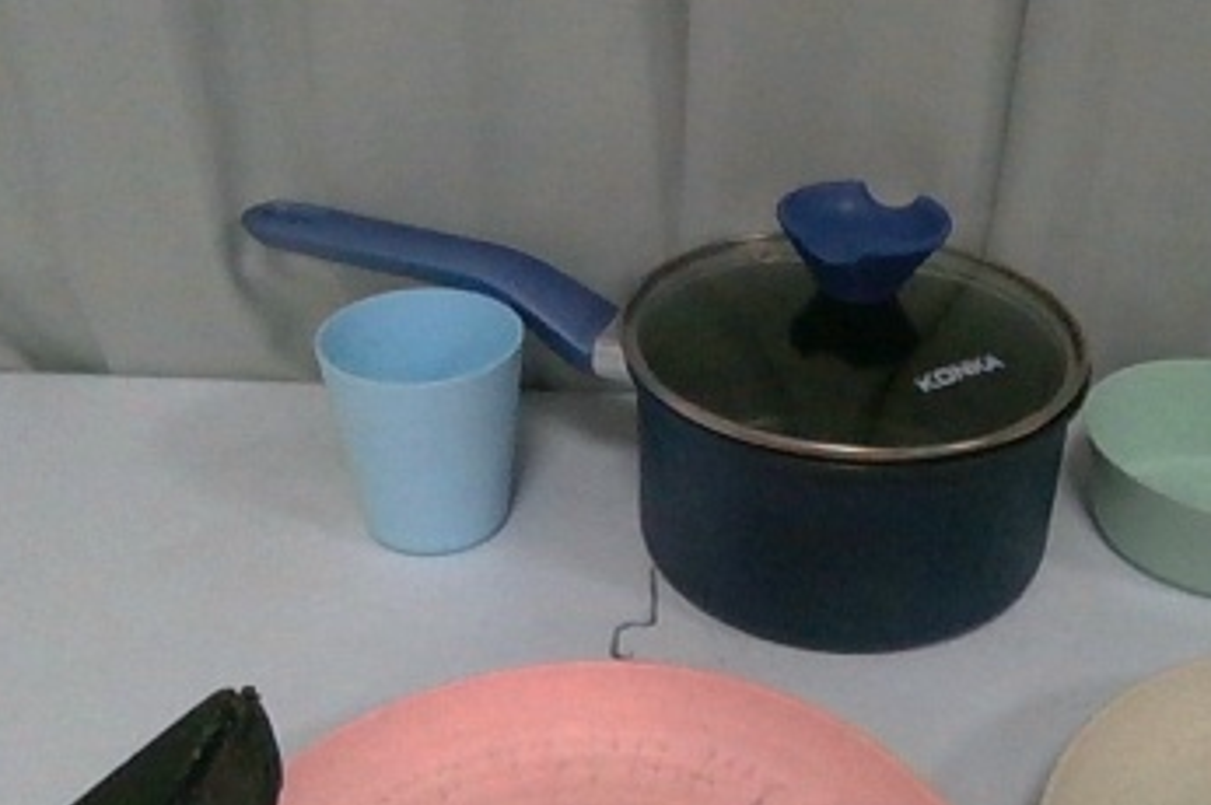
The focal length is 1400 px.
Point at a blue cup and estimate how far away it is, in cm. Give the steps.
Position in the image: (414, 337)
Edges: (420, 288), (420, 551)
Span in pixels = 551 − 288 = 263 px
Real span ≈ 10.2 cm
Distance from the camera = focal length × real span ÷ span in pixels = 1400 × 10.2 ÷ 263 = 54.3 cm
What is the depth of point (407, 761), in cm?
42.6
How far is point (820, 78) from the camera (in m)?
0.544
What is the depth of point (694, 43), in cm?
53.2
